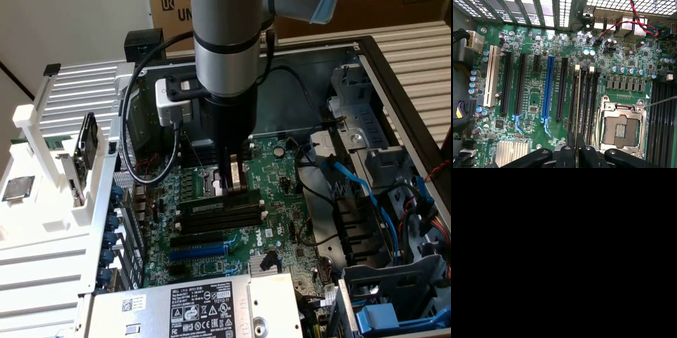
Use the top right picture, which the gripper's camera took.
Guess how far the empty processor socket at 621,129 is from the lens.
21.2 cm, roughly.
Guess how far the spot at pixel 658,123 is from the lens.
21.0 cm, roughly.
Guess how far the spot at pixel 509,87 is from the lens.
20.4 cm, roughly.
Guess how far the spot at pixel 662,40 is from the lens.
21.7 cm, roughly.
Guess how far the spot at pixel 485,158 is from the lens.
20.4 cm, roughly.
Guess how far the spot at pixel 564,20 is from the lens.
18.0 cm, roughly.
